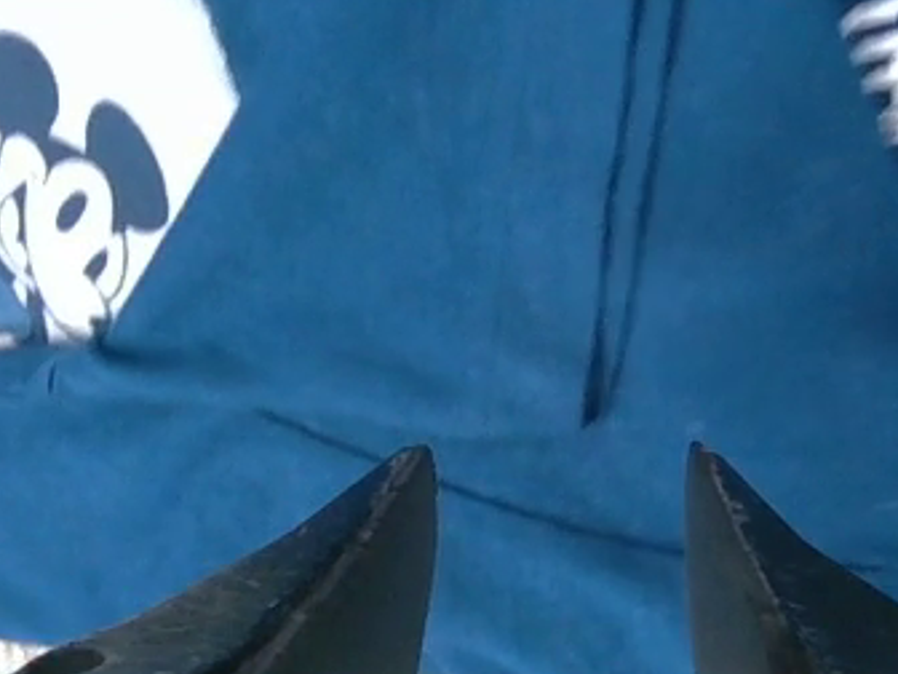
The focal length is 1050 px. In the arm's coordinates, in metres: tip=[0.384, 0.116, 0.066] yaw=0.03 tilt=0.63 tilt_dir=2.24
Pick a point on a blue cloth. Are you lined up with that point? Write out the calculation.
Blue cloth: pixel (557, 204)
Spot straight below the gripper: (674, 352)
Gap right in the image ~ -0.023 m
Gap up in the image ~ 0.026 m
Image right, in the arm's axes = (cos(yaw), sin(yaw)) = (cos(0.03), sin(0.03)) = (1.000, 0.030)
Image up, in the arm's axes = (-sin(yaw), cos(yaw)) = (-0.030, 1.000)
Move = gap right * image right + gap up * image up = -0.023 * (1.000, 0.030) + 0.026 * (-0.030, 1.000) = (-0.024, 0.025) m
Goal = tip + move = (0.384, 0.116) + (-0.024, 0.025) = (0.360, 0.141) m
Distance to move = sqrt((-0.024)**2 + 0.025**2) = 0.035 m
Lined up (within 0.02 m)? 0.035 >= 0.02, so no
